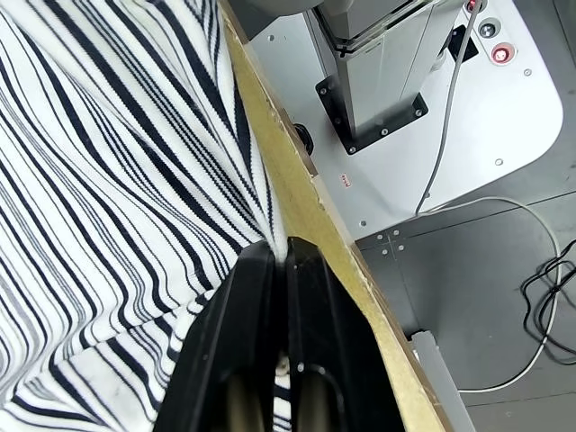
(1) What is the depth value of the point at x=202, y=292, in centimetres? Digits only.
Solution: 12.7
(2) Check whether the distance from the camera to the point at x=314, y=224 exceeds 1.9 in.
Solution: Yes
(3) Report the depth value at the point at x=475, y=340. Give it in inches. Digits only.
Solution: 28.6
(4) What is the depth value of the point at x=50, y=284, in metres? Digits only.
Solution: 0.142
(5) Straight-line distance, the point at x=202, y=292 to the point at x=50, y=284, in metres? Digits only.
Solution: 0.086
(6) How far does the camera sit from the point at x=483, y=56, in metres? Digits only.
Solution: 0.546
